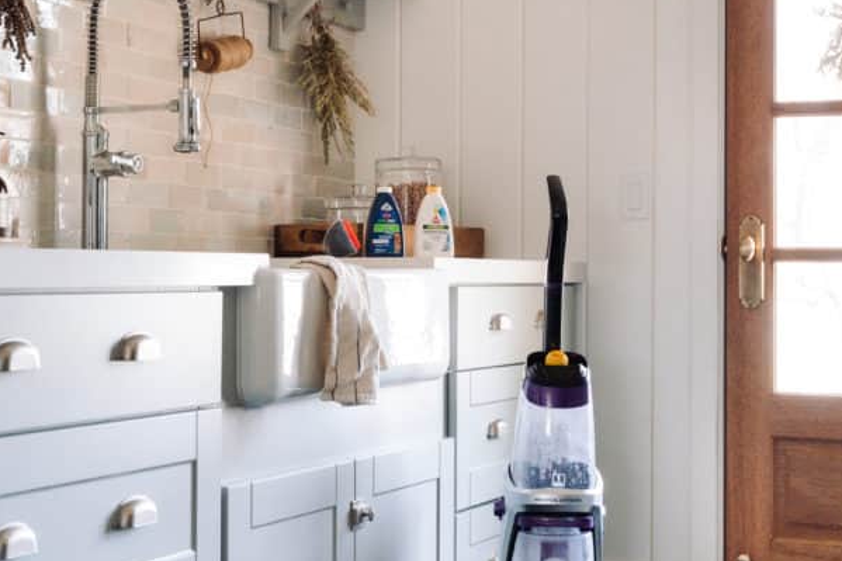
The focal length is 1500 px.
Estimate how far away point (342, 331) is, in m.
2.64
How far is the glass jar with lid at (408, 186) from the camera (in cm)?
398.2
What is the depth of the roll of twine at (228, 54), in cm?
339.5
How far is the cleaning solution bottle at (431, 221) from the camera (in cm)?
352.7
